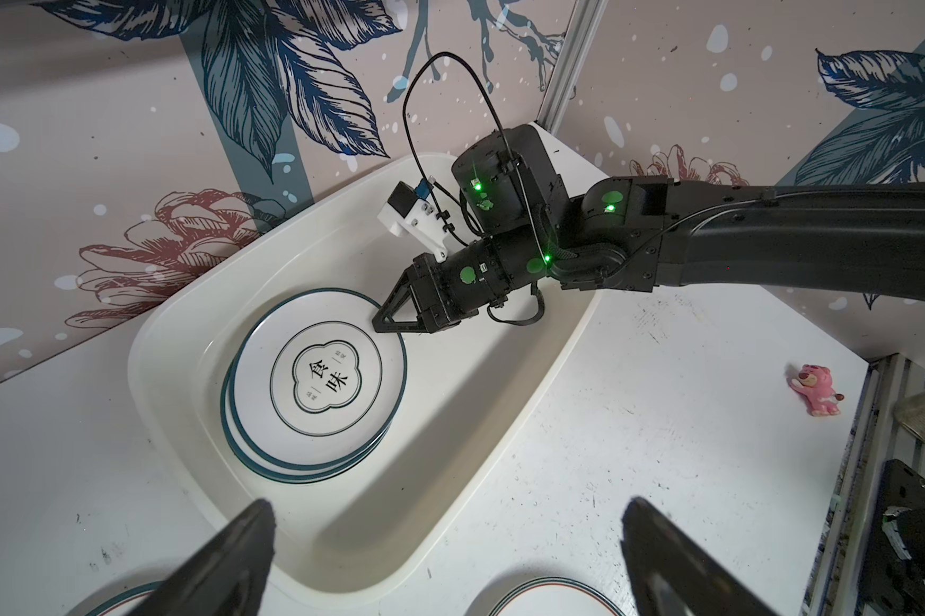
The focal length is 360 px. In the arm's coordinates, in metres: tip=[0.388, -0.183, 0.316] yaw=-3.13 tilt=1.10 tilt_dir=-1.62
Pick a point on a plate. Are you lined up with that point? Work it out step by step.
Plate: pixel (320, 374)
Going straight down, the gripper lands at: (409, 562)
Offset right in the image: about -0.105 m
Offset up in the image: about 0.168 m
Image right, in the arm's axes = (cos(yaw), sin(yaw)) = (cos(-3.13), sin(-3.13)) = (-1.000, -0.012)
Image up, in the arm's axes = (-sin(yaw), cos(yaw)) = (0.012, -1.000)
Move = offset right * image right + offset up * image up = -0.105 * (-1.000, -0.012) + 0.168 * (0.012, -1.000) = (0.107, -0.167) m
New position = tip + move = (0.388, -0.183) + (0.107, -0.167) = (0.495, -0.350) m
Distance to move = sqrt(0.107^2 + (-0.167)^2) = 0.198 m
Lined up (within 0.02 m)? 0.198 >= 0.02, so no
